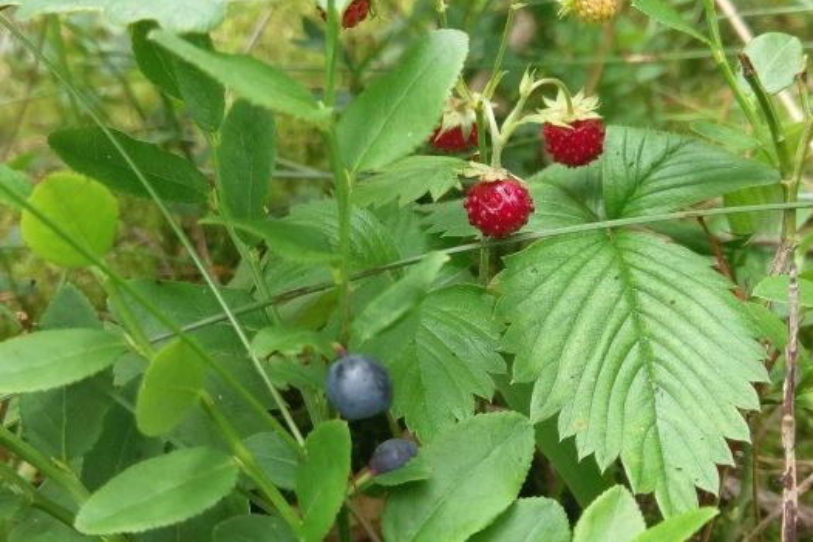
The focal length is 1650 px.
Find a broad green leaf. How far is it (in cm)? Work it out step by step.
Location: (634, 355)
Edge pixels: (538, 244), (724, 460)
Apparent size = √((724 - 538)² + (460 - 244)²) = 285 px
Actual size ≈ 4.8 cm
Distance from the camera = focal length · actual size / apparent size = 1650 · 4.8 / 285 = 27.8 cm
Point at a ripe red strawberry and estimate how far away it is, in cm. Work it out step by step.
Location: (498, 207)
Edge pixels: (466, 207), (534, 206)
Apparent size = √((534 - 466)² + (207 - 206)²) = 68 px
Actual size ≈ 1.1 cm
Distance from the camera = focal length · actual size / apparent size = 1650 · 1.1 / 68 = 26.7 cm
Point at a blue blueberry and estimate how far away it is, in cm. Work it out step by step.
Location: (359, 386)
Edge pixels: (328, 366), (388, 408)
Apparent size = √((388 - 328)² + (408 - 366)²) = 73 px
Actual size ≈ 1.0 cm
Distance from the camera = focal length · actual size / apparent size = 1650 · 1.0 / 73 = 22.6 cm
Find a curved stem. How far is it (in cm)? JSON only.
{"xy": [337, 149], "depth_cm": 22.3}
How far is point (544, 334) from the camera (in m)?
0.280
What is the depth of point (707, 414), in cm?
27.0
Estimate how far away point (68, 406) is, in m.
0.244
